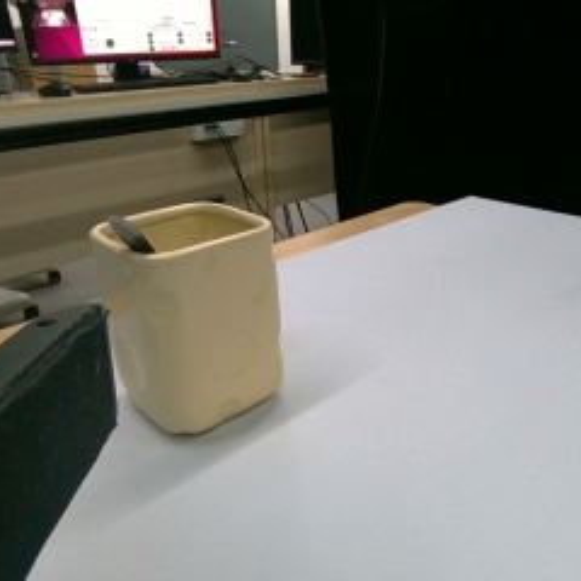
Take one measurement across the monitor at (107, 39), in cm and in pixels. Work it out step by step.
Physical size ≈ 61.2 cm
Edge pixels: (25, 39), (219, 39)
Size in the image = 219 − 25 = 194 px
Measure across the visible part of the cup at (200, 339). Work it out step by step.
Physical size ≈ 13.2 cm
Edge pixels: (175, 205), (217, 424)
Size in the image = √((217 − 175)² + (424 − 205)²) = 223 px
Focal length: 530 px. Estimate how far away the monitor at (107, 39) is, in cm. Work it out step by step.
Distance = focal length × physical size ÷ size in the image = 530 × 61.2 ÷ 194 = 167.2 cm
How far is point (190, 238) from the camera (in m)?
0.33
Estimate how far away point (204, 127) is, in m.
1.55
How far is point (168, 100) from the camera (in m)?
1.48
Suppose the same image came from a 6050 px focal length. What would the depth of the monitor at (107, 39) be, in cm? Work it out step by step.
Distance = focal length × physical size ÷ size in the image = 6050 × 61.2 ÷ 194 = 1908.6 cm
